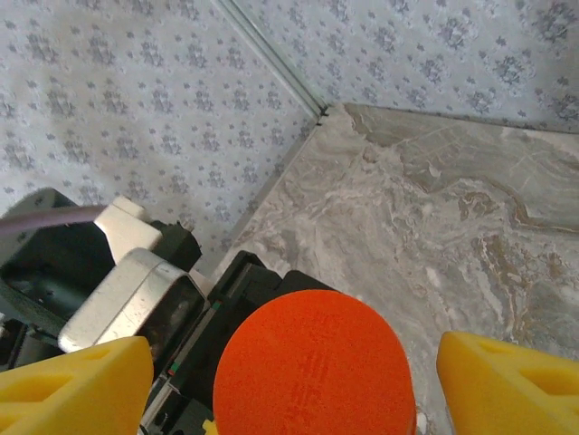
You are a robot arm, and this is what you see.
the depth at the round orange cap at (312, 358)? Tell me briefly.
The round orange cap at (312, 358) lies at roughly 0.090 m from the camera.
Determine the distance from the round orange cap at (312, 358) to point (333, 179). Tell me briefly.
Measured point to point, the round orange cap at (312, 358) and point (333, 179) are 0.636 m apart.
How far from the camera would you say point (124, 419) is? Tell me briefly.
Measured from the camera, point (124, 419) is 0.080 m away.
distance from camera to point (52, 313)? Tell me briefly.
Point (52, 313) lies at roughly 0.178 m from the camera.
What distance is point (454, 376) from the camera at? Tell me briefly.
The distance between the lens and point (454, 376) is 0.086 m.
